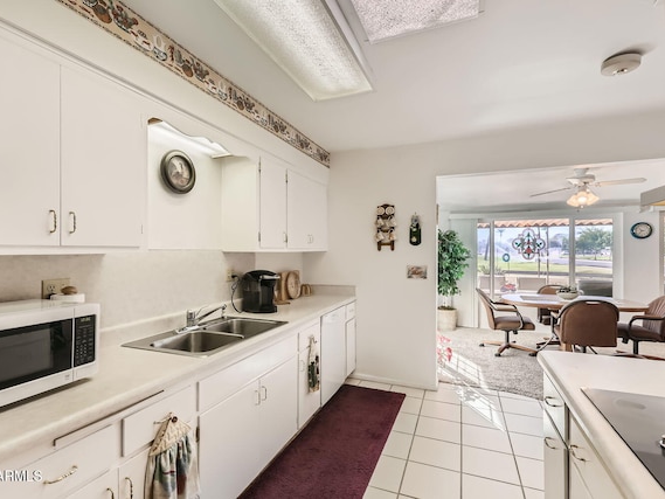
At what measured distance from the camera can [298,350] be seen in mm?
2329

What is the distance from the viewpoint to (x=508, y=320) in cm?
431

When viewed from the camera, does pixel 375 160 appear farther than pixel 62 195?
Yes

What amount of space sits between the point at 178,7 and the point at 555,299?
4994 mm

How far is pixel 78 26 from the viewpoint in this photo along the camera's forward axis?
4.11 ft

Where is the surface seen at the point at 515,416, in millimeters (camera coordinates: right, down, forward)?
(1508, 1374, 2726)

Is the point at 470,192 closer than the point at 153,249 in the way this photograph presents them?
No

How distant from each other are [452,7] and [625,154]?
86.6 inches

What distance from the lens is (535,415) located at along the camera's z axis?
9.00 feet

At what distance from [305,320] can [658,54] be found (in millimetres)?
2558

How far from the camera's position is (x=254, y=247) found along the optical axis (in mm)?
2407

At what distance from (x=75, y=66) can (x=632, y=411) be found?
2.27m

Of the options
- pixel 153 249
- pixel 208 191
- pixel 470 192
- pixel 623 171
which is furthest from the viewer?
pixel 470 192

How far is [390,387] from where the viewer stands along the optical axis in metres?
3.30

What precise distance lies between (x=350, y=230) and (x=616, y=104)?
2.33 metres

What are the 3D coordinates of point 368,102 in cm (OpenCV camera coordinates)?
(26, -105, 237)

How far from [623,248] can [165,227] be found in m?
6.85

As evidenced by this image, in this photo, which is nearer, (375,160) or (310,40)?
(310,40)

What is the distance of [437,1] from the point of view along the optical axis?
4.43ft

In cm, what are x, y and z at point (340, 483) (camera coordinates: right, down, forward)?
(5, 138, 195)

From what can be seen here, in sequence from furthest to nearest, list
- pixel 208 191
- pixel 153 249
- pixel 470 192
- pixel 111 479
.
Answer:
pixel 470 192
pixel 208 191
pixel 153 249
pixel 111 479

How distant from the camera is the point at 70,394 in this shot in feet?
3.63

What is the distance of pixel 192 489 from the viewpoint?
133cm
